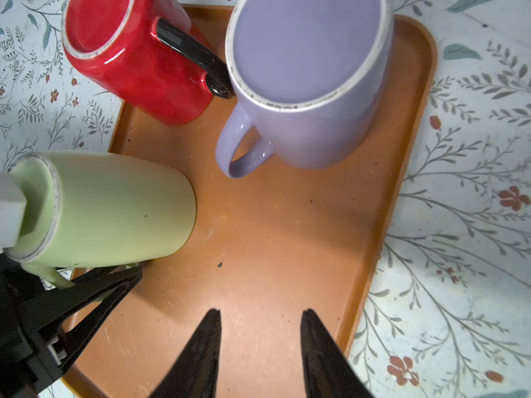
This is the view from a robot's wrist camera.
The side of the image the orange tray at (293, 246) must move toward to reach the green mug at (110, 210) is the left.
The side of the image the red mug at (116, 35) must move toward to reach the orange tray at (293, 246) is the right.
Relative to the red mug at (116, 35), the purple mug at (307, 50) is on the right in the image.
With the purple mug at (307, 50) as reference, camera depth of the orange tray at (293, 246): farther.
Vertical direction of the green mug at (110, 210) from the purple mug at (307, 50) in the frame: down
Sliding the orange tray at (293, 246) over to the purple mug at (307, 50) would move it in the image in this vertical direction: up.
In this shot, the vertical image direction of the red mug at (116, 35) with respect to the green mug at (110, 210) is up.
